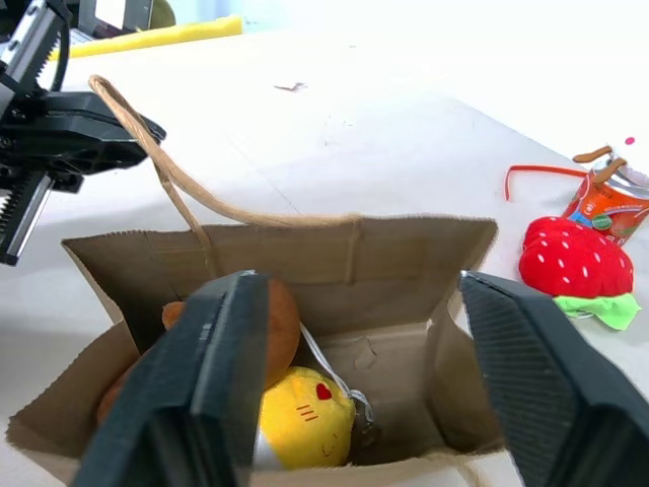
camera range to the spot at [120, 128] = 7 in.
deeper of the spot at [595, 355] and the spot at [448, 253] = The spot at [448, 253].
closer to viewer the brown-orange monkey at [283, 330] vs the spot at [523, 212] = The brown-orange monkey at [283, 330].
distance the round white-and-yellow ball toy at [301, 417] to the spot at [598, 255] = 11 in.
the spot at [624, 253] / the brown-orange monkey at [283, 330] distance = 11 in.
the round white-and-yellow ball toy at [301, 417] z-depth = 8 in.
